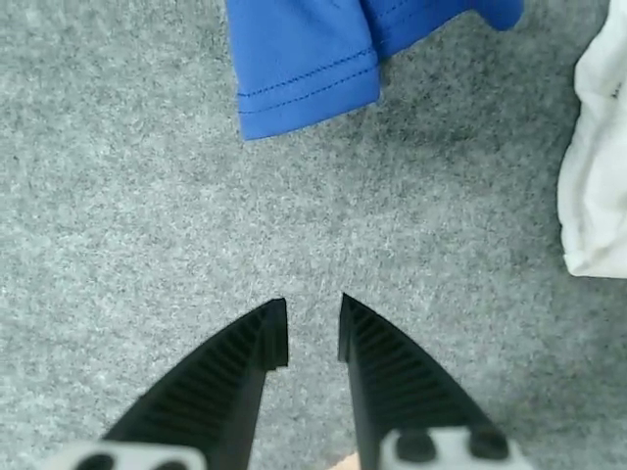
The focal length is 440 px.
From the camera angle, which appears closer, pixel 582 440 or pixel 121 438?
pixel 121 438

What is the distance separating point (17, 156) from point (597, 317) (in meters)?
0.274

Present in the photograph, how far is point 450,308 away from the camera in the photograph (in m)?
0.209

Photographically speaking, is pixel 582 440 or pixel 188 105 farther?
pixel 582 440

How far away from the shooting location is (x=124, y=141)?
0.189 meters

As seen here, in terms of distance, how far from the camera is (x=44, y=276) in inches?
8.26

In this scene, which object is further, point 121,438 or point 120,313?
point 120,313

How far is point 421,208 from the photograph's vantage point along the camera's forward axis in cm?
19.5

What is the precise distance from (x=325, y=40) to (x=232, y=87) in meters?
0.046

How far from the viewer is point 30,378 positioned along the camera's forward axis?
227 millimetres

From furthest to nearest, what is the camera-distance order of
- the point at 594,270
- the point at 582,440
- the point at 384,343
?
the point at 582,440 → the point at 594,270 → the point at 384,343

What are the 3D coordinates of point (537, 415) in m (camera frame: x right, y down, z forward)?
(0.115, 0.092, 0.227)

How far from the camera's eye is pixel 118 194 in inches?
7.74

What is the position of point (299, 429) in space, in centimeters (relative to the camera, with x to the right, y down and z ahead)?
(-0.7, 10.1, 23.3)

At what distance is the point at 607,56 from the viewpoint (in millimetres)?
172

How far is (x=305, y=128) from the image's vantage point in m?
0.186

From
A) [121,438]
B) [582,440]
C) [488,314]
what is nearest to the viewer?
[121,438]

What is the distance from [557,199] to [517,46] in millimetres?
66

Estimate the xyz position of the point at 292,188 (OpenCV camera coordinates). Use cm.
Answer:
(-0.9, -2.1, 19.4)

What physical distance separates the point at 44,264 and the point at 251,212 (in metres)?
0.102

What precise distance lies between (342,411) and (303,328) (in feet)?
0.168

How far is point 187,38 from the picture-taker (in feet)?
0.579

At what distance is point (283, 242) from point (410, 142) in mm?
71
